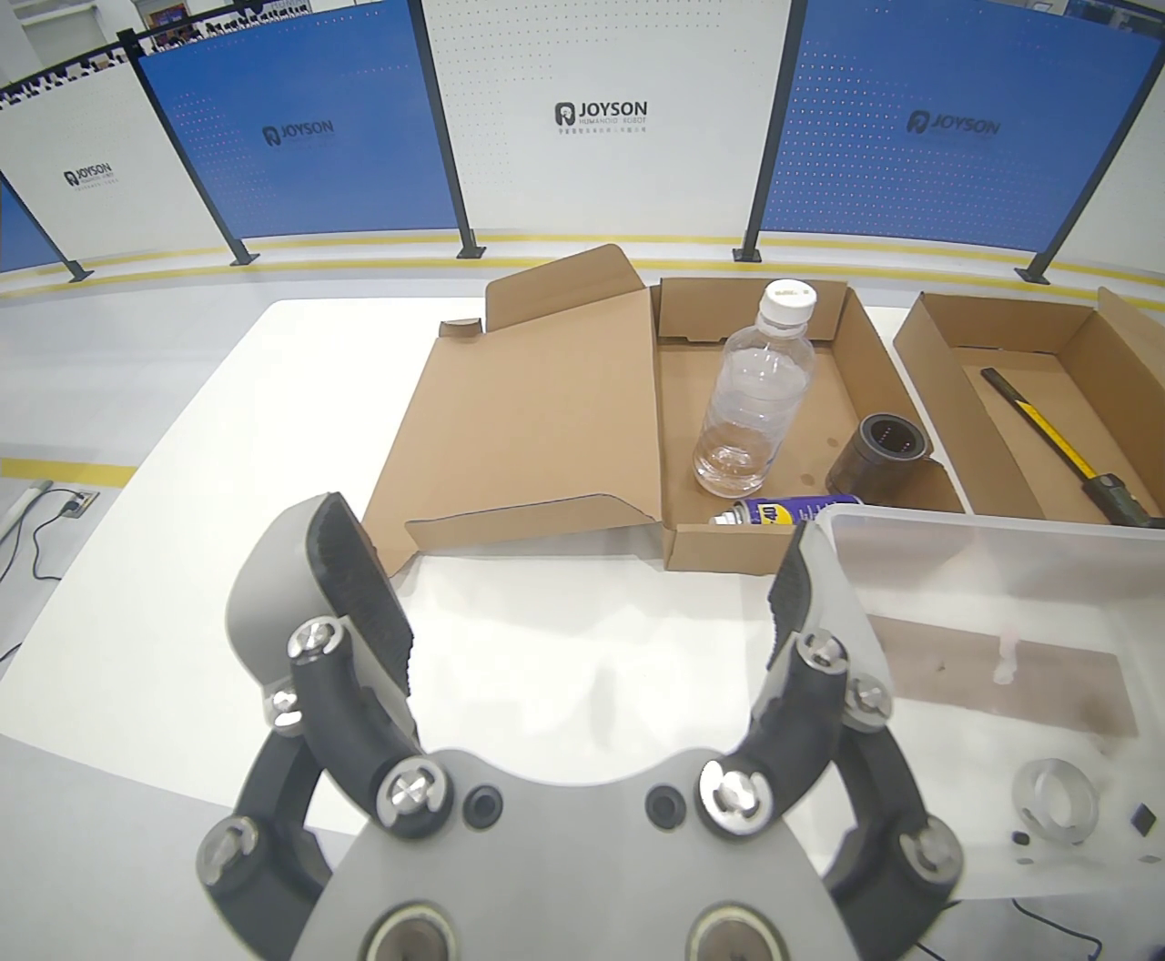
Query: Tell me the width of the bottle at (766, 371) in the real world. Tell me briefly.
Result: My estimate is 58mm.
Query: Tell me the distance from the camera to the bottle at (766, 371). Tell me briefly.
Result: About 283mm from the camera.
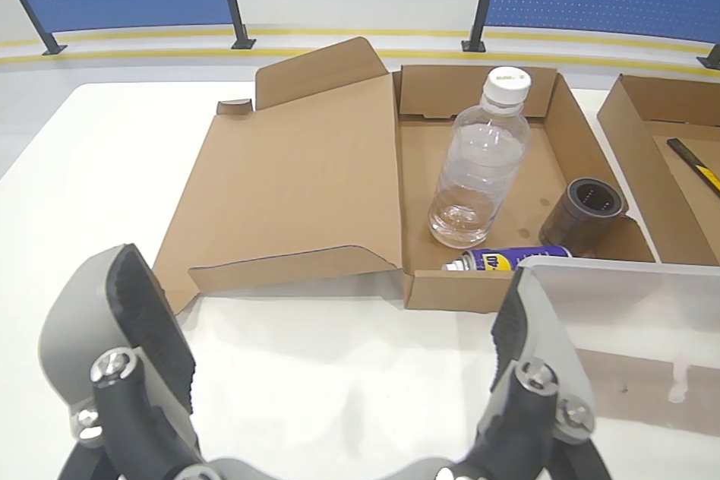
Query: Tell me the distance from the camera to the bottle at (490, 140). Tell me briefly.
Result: About 282mm from the camera.
